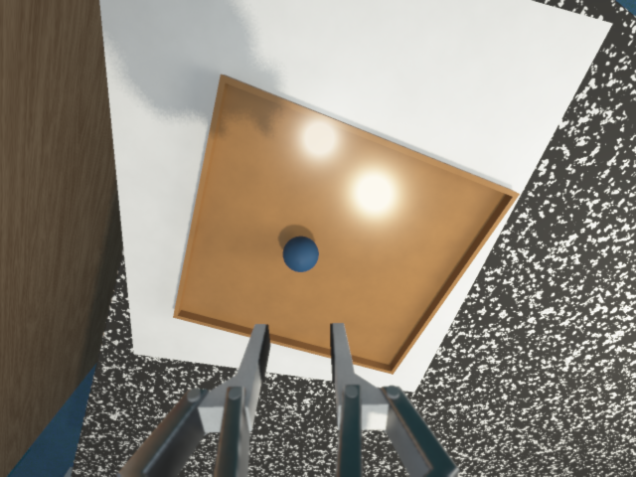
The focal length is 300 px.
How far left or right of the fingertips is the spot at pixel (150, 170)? Left: 16.3 cm.
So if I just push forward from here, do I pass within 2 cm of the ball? No.
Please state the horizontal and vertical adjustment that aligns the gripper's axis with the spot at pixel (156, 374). Left: 23.2 cm, then down: 26.9 cm.
